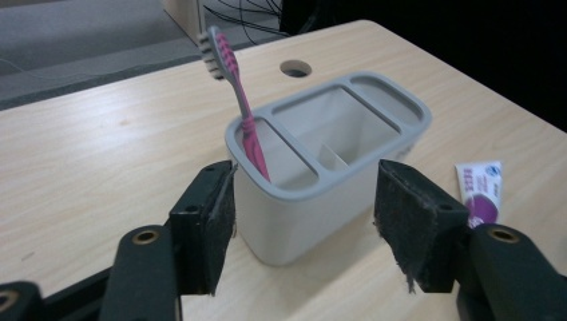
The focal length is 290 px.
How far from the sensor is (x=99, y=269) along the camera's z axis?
22.9 centimetres

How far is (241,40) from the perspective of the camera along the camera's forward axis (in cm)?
168.5

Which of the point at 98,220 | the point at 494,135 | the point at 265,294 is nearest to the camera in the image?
the point at 265,294

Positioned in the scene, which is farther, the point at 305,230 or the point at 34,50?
the point at 34,50

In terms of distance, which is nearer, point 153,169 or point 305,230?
point 305,230

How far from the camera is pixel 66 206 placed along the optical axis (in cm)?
26.1

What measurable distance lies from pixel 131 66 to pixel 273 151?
1.54 m

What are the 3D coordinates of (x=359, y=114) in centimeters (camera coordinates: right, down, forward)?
(6.7, -4.1, 25.9)

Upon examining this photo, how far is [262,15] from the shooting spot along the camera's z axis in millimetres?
1911

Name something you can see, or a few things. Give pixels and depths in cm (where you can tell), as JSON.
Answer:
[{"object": "grey holder", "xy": [321, 166]}, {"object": "pink toothbrush", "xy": [237, 94], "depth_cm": 18.3}]

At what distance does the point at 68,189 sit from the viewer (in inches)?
10.71

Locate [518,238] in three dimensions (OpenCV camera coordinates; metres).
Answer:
(0.051, 0.017, 0.063)

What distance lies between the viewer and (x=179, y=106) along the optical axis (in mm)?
365

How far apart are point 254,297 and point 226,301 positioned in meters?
0.02

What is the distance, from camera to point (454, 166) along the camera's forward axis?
34.6 centimetres

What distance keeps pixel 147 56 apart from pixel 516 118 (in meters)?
1.62

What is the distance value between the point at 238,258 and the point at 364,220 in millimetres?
126

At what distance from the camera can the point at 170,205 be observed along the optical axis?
27.3 centimetres
